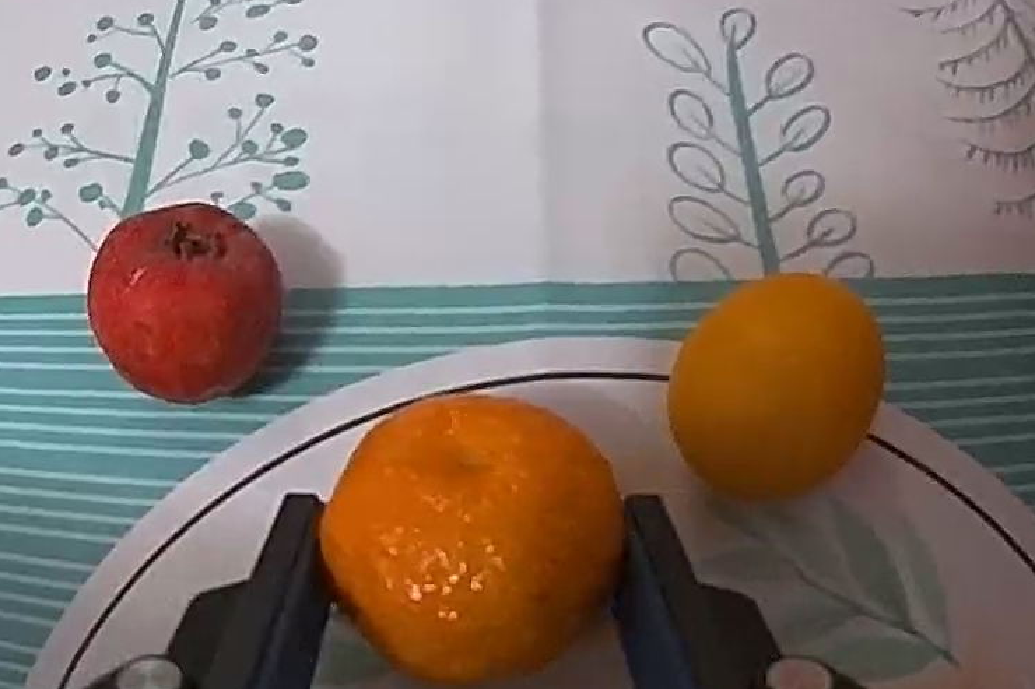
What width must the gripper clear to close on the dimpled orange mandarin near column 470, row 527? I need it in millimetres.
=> 37 mm
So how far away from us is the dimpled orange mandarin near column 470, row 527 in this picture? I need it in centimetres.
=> 10.0 cm
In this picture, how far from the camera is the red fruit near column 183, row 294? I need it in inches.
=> 5.0 in
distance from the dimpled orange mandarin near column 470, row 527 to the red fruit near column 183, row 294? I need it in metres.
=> 0.058 m
